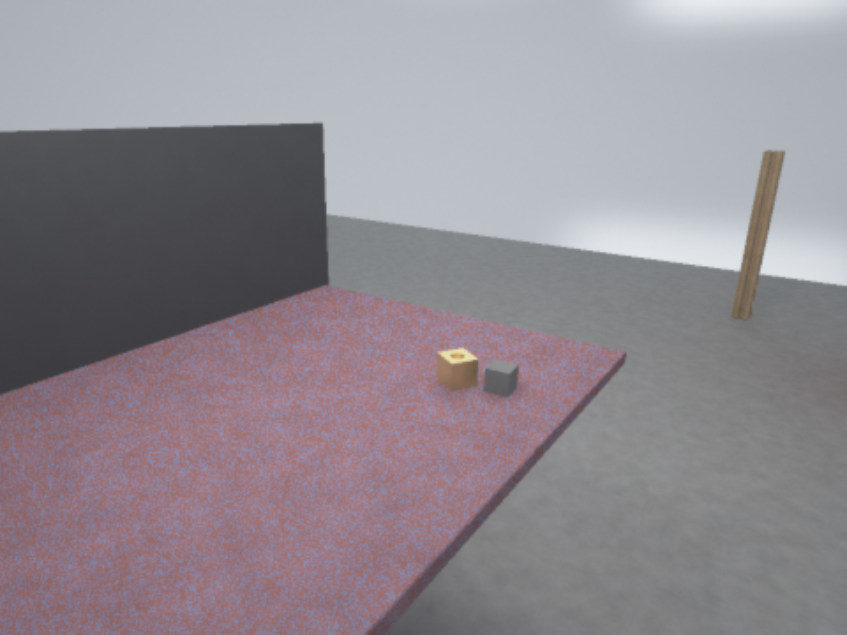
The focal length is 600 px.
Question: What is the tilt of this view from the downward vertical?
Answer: 71°

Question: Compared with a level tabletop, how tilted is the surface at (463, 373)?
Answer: 90°

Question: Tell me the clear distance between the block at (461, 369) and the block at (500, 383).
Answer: 0.02 metres

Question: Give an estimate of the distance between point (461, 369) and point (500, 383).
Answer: 0.08 metres

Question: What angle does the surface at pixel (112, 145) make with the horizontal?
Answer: 90°

